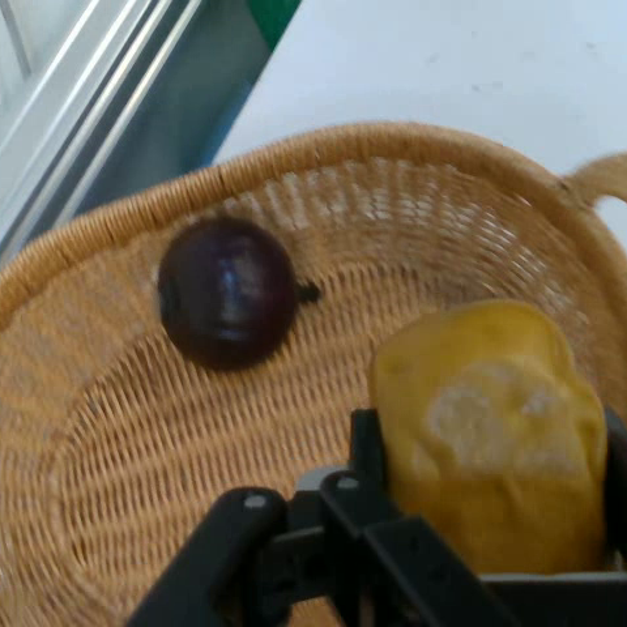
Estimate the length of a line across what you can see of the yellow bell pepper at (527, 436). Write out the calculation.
Actual size: about 4.4 cm
Edge pixels: (387, 455), (606, 426)
Apparent size = sqrt((606 - 387)^2 + (455 - 426)^2) = 221 px
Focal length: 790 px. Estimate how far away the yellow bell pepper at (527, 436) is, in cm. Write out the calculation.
Depth = focal length * actual size / apparent size = 790 * 4.4 / 221 = 15.7 cm
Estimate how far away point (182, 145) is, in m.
0.699
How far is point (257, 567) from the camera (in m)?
0.126
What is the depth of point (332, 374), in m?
0.426
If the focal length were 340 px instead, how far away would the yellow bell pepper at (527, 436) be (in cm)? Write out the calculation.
Depth = focal length * actual size / apparent size = 340 * 4.4 / 221 = 6.8 cm
